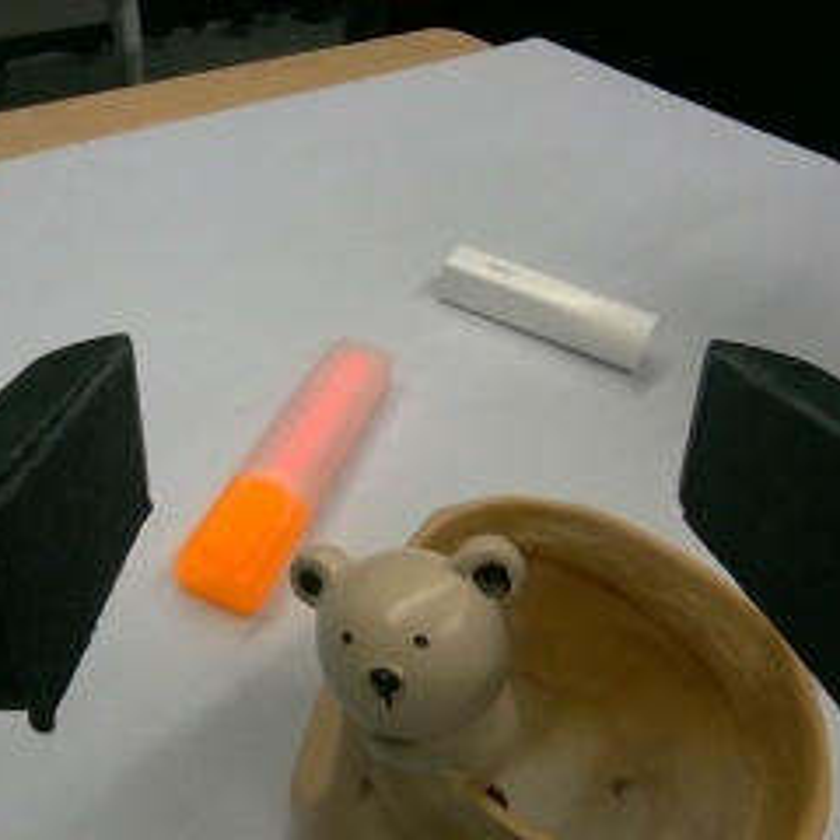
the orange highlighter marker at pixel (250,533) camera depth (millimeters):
214
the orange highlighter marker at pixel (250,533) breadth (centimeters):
3
